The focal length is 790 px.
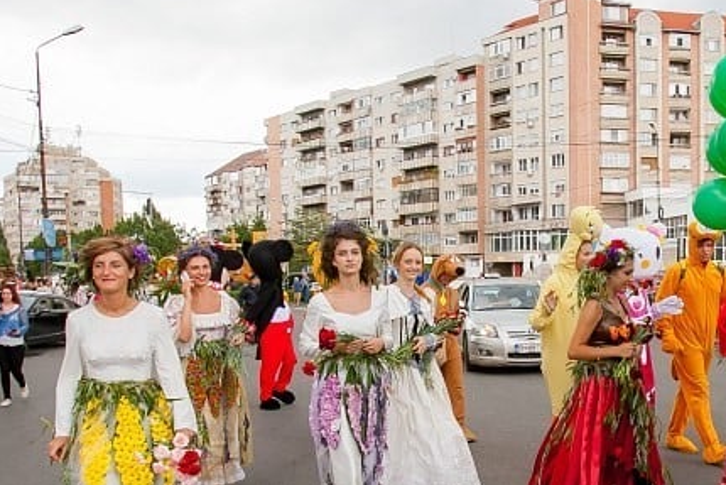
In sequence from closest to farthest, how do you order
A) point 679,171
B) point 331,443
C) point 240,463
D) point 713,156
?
point 713,156, point 331,443, point 240,463, point 679,171

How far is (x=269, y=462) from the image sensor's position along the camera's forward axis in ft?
25.6

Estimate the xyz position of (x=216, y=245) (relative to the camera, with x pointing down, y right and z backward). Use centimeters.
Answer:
(6, -134, -805)

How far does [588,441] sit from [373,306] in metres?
1.68

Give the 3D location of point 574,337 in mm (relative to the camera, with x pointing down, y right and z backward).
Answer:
(616, 1398, -5028)

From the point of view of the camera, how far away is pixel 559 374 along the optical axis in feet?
22.4

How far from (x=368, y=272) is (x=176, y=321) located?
2058mm

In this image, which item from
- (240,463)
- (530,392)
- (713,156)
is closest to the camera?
(713,156)

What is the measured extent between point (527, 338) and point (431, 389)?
7.51 metres

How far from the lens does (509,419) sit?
907 centimetres

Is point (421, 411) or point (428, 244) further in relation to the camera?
point (428, 244)

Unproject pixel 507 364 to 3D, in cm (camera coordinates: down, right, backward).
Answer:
(205, 245, -1305)

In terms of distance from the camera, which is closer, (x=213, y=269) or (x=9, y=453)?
(x=213, y=269)

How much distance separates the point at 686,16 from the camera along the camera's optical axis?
6824 cm

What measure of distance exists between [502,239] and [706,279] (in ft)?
212

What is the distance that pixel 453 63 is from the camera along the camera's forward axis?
76459mm

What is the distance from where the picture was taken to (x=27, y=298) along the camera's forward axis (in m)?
20.9

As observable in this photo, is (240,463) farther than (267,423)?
No

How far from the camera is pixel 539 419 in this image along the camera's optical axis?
8.99 meters

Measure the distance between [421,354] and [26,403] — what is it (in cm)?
890

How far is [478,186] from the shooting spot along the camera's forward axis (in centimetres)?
7363

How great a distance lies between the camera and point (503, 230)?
2778 inches

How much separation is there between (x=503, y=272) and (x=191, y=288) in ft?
218
